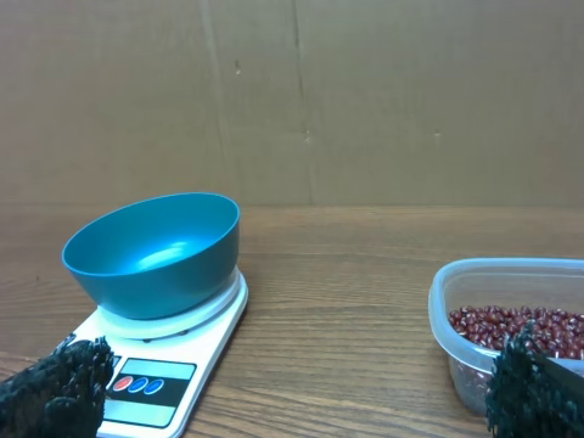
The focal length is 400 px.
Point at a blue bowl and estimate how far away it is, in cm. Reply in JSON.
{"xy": [151, 256], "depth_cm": 44.9}
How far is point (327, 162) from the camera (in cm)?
62.0
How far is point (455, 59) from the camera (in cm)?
51.4
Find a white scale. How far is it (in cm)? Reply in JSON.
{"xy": [167, 351], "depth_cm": 33.9}
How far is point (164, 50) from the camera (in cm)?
61.1
